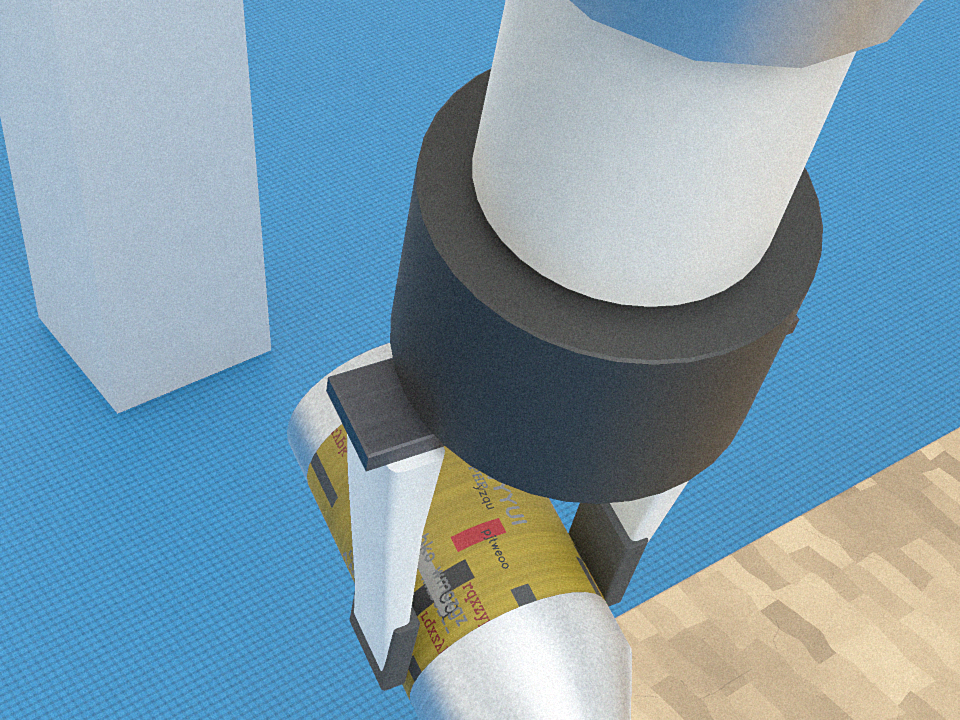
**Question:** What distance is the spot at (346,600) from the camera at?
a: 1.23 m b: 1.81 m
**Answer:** b

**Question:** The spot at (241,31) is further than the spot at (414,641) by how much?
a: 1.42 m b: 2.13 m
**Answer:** a

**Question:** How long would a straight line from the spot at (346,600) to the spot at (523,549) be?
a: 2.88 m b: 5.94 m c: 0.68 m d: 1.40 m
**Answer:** d

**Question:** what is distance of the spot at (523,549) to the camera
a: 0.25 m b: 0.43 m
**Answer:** b

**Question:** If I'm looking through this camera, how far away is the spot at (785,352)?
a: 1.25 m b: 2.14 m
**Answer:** b

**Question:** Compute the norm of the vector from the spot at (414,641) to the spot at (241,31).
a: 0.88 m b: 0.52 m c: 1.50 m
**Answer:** c

